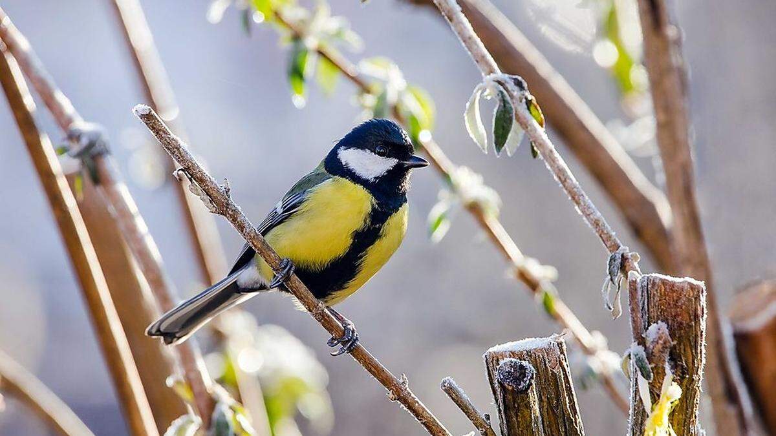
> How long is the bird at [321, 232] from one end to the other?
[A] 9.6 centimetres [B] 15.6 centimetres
B
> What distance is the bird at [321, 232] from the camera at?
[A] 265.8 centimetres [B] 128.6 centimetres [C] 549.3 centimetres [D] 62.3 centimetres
D
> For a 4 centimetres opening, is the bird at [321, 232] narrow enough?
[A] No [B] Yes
A
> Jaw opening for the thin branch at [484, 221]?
0.8 centimetres.
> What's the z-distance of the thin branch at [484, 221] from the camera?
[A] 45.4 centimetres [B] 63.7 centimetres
B
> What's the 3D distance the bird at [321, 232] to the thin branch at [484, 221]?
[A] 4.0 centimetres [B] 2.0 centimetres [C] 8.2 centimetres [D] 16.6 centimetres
C
